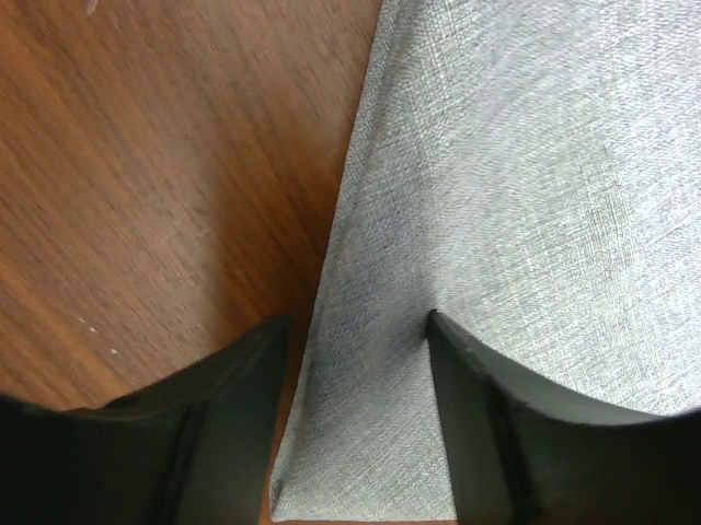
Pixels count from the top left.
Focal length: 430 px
- Distance (the napkin @ (526, 164), the spot at (167, 133)): 11.1 centimeters
- measured depth of the napkin @ (526, 164): 13.7 centimeters
- depth order the spot at (229, 364) vs the spot at (368, 42) - farther: The spot at (368, 42)
- the spot at (167, 133) rearward offset from the spot at (177, 446): 6.3 centimeters
- depth reading for the spot at (196, 154): 12.9 centimeters
- the spot at (44, 300) farther than the spot at (218, 442) by: 5.7 centimeters
- line length the spot at (196, 154) to the spot at (44, 300): 6.9 centimeters
- spatial distance the spot at (368, 42) to the spot at (229, 364): 9.8 centimeters
